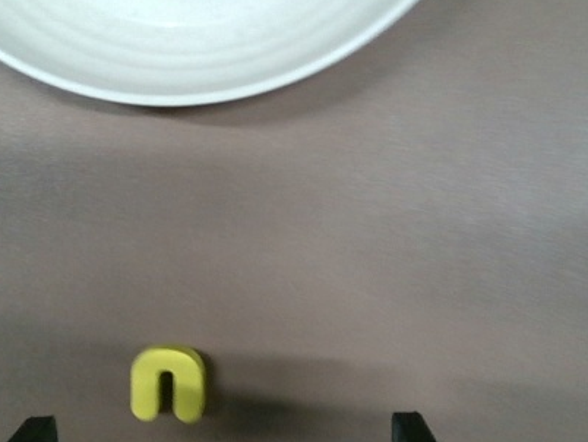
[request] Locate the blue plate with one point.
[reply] This image doesn't seem to have a blue plate in it.
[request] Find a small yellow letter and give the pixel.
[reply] (168, 362)
